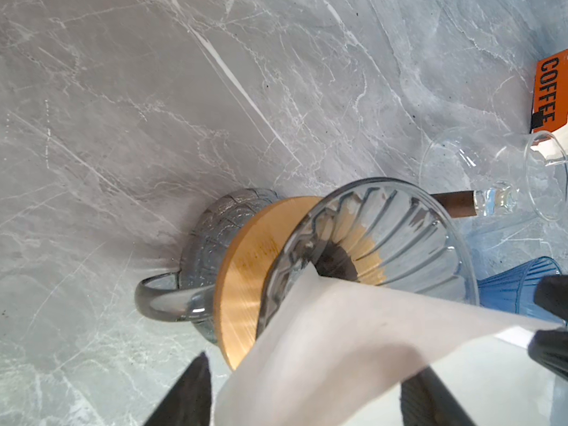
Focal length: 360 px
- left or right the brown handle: Right
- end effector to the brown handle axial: 0.195 m
